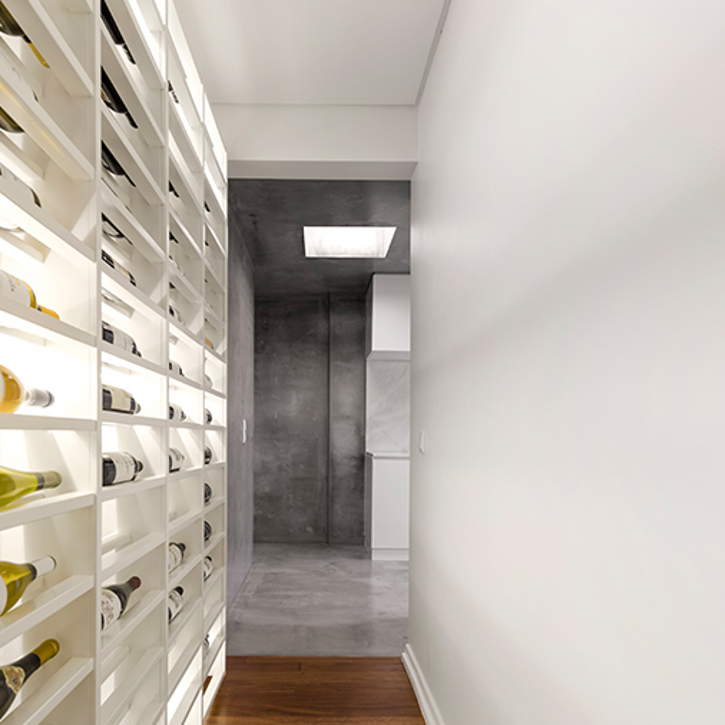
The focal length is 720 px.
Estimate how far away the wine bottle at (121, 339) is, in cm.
177.5
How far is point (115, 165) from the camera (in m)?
1.687
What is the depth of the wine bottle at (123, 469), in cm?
163.6
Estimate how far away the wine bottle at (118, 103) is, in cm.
167.2
